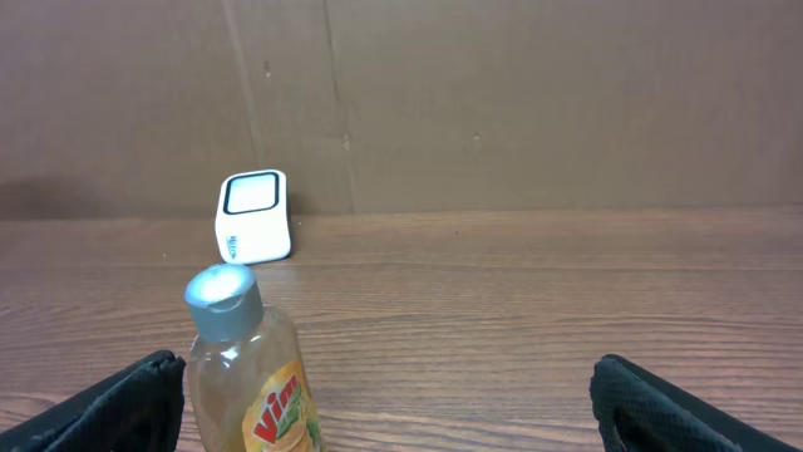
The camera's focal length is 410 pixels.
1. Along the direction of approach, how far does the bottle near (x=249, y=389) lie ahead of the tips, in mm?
69 mm
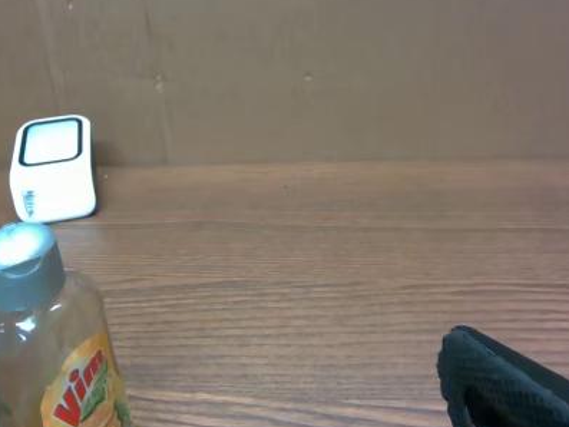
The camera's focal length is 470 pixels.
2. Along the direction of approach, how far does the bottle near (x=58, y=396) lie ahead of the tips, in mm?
67 mm
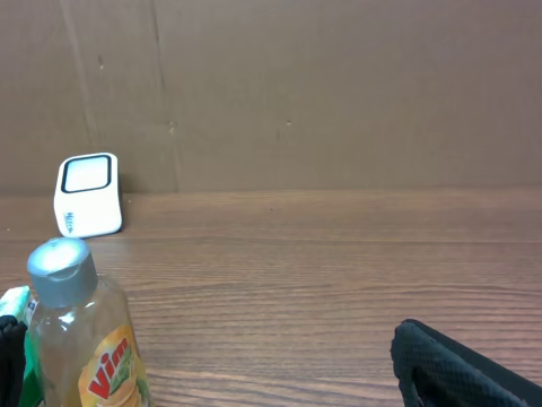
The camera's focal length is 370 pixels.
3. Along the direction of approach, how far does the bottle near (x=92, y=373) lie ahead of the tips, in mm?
68 mm
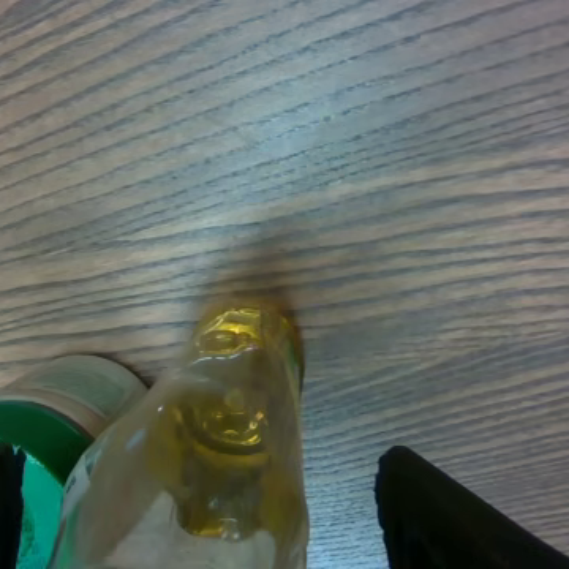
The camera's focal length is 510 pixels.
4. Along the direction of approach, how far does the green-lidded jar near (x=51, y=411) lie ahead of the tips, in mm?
49 mm
